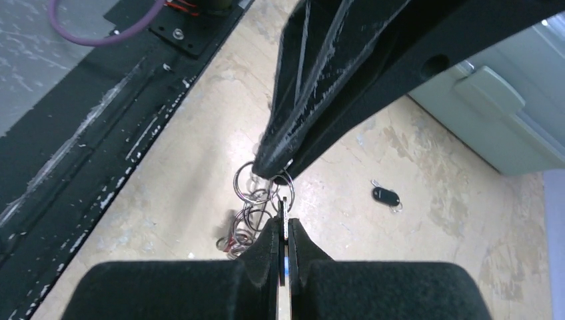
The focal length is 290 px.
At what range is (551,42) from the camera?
372 millimetres

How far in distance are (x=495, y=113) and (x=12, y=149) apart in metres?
0.63

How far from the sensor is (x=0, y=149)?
0.27m

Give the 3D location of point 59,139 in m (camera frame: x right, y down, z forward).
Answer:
(-0.232, -0.025, 0.290)

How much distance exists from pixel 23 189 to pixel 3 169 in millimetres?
25

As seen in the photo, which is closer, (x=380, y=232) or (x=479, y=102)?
(x=380, y=232)

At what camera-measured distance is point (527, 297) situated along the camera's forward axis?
0.49 metres

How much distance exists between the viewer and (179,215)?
1.046 feet

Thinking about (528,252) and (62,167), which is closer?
(62,167)

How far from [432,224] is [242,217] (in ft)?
1.02

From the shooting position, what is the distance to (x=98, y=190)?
29.3 centimetres

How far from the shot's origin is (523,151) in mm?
496

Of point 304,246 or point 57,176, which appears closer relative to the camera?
point 304,246

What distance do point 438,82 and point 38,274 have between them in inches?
22.31

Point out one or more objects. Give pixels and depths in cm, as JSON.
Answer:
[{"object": "black-headed key", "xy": [386, 197], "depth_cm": 43.5}]

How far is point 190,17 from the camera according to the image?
39.5 centimetres

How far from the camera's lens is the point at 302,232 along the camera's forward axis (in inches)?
4.50

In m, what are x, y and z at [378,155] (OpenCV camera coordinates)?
(0.145, -0.014, 0.462)
